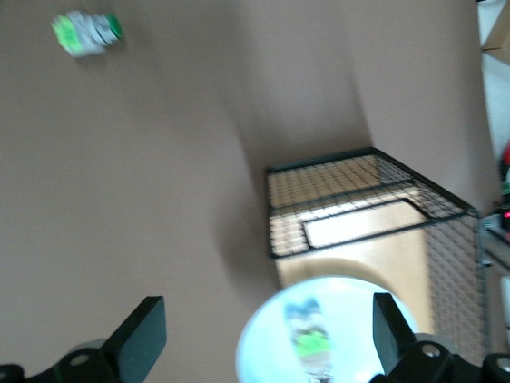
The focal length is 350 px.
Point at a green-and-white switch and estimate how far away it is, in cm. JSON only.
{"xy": [87, 33], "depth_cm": 40.2}
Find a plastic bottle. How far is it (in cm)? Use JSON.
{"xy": [308, 340], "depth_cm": 34.8}
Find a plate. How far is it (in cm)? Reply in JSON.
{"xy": [273, 342], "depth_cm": 34.7}
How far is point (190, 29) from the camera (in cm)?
43.5
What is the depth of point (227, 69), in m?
0.45
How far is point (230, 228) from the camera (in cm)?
50.6
